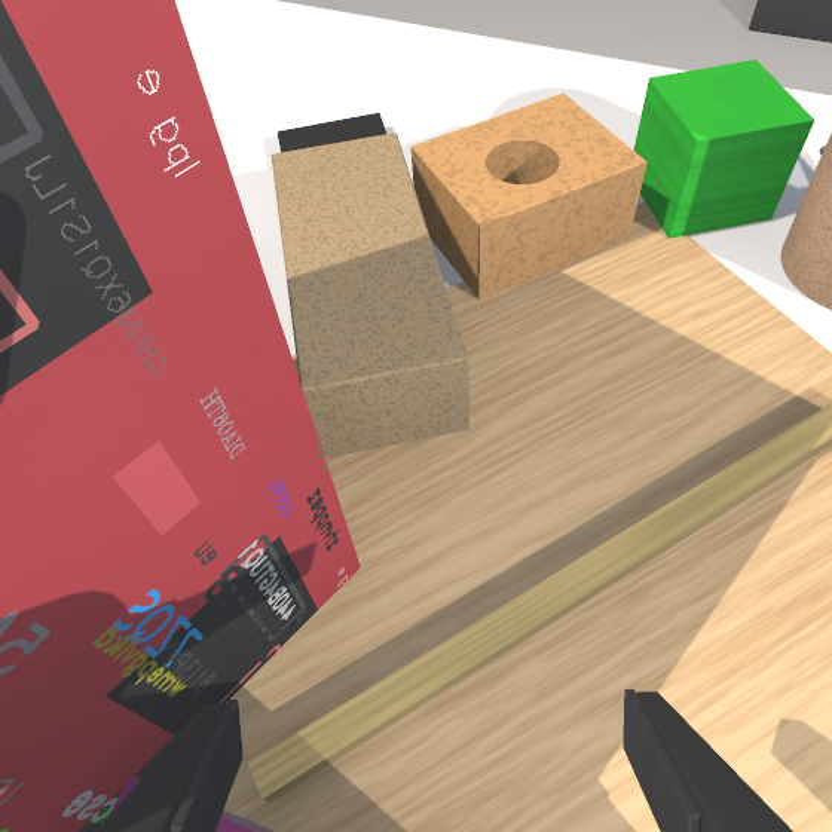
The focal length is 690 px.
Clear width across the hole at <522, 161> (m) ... 0.030 m
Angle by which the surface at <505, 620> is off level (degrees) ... 0 deg
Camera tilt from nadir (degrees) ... 36 deg
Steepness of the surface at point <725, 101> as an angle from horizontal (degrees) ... 0 deg
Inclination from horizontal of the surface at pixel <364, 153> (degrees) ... 0 deg
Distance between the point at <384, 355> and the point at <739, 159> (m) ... 0.171 m
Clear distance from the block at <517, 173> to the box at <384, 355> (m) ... 0.004 m
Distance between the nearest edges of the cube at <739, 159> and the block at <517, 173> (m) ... 0.016 m
